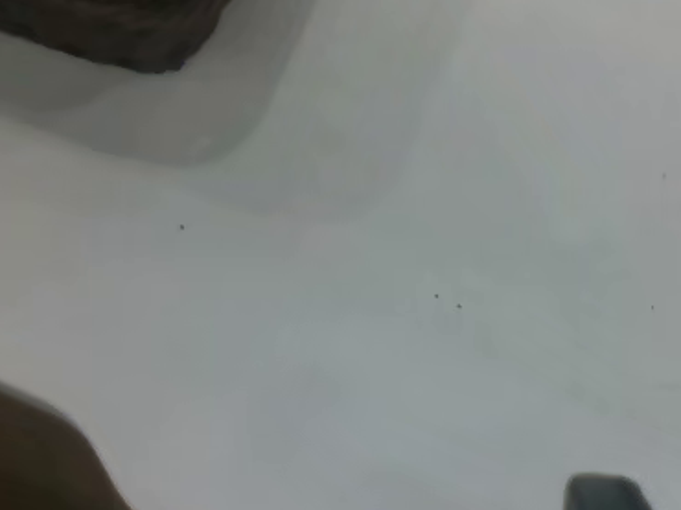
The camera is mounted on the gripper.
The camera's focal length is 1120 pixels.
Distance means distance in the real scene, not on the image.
As the crow flies, the spot at pixel column 588, row 19 to the spot at pixel column 440, row 400 is 19.1 cm.
The spot at pixel column 253, row 85 has a depth from the camera of 47.9 cm.
The segment joining the spot at pixel column 277, row 260 and the spot at pixel column 396, row 52 has a length of 11.1 cm.
The spot at pixel column 277, row 260 sits 44.7 cm from the camera.
The vector from the spot at pixel column 253, row 85 to the spot at pixel column 670, row 11 has a length of 19.0 cm.
The depth at the spot at pixel column 486, row 104 is 47.9 cm.
